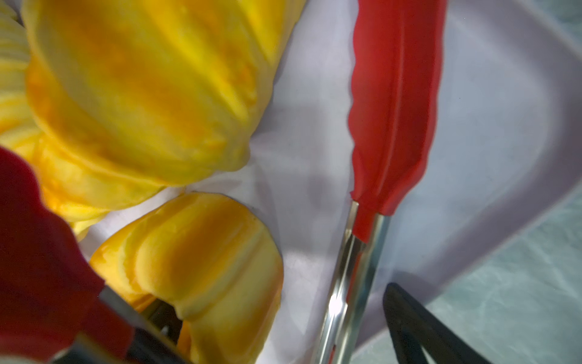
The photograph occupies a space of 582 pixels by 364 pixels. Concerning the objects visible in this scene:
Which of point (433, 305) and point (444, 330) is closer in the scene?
point (444, 330)

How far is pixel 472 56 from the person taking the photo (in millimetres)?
78

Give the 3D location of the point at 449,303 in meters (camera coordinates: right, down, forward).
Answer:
(0.081, 0.058, 0.101)

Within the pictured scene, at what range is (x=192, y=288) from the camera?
7.2cm

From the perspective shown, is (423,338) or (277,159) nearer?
(423,338)

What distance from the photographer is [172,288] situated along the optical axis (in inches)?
2.77

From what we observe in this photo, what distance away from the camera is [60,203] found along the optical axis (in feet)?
0.233

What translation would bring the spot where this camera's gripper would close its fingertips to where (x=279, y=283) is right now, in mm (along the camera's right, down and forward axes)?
(-3, 0, 11)

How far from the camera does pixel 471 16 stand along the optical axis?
7.5 centimetres

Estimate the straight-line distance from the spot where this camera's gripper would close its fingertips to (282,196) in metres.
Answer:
0.043

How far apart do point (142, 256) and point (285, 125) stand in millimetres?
78

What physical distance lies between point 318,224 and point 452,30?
0.092 metres

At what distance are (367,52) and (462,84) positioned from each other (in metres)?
0.040

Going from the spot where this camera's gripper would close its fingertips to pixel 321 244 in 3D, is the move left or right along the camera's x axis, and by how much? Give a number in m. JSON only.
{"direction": "right", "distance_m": 0.018}

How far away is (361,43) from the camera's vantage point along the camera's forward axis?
79mm

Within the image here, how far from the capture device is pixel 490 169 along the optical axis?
0.084m

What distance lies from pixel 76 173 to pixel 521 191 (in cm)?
16.1

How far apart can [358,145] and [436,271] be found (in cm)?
6.9

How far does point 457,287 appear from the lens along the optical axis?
9.8 cm

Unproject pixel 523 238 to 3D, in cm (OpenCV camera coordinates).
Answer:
(10.4, 2.5, 8.8)

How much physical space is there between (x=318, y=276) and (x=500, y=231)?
0.275 ft

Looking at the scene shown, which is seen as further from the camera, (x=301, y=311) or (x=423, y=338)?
(x=301, y=311)

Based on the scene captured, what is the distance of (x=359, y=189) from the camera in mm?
89

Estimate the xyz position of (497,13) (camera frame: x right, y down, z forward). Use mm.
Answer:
(74, -53, 71)

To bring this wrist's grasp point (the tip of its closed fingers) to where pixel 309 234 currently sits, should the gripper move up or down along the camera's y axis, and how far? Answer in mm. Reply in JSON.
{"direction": "up", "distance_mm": 23}
